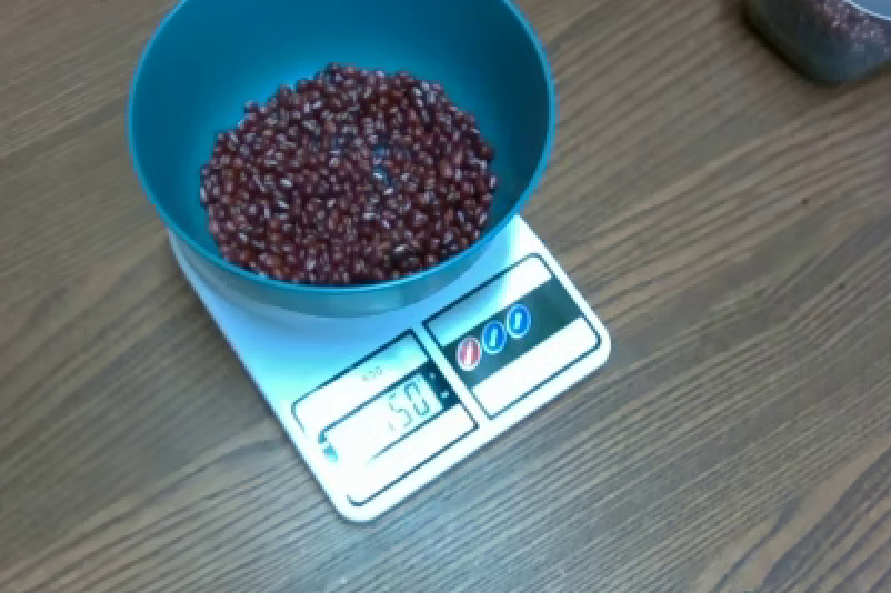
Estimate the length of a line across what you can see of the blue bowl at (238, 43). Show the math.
Real size ≈ 16.3 cm
Edges: (132, 153), (547, 153)
Size in pixels = 547 - 132 = 415 px
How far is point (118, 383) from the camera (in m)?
0.355
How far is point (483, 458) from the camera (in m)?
0.340
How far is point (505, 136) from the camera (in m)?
0.319
